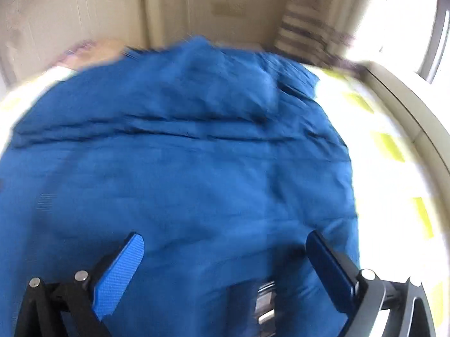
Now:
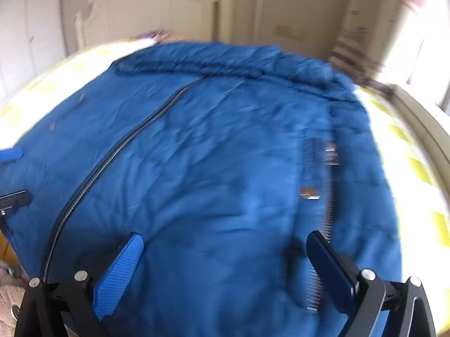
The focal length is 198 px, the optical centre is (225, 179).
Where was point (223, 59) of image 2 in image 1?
[94, 112]
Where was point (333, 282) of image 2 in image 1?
on the gripper
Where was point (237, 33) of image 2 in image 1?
[169, 23]
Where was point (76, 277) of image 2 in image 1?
on the gripper
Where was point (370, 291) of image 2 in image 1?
on the gripper
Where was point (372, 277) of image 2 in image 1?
on the gripper
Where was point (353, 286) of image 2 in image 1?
on the gripper
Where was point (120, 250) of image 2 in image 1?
on the gripper
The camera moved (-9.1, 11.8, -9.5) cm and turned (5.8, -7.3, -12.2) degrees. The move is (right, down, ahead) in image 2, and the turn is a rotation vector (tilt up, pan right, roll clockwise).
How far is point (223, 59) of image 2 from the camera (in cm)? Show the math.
Match in image 1: (94, 112)
Lens distortion: too large to triangulate
Depth ~ 27.3 cm
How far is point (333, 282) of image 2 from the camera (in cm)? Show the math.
Match in image 1: it moves with the camera, so can't triangulate
Depth ~ 7.1 cm
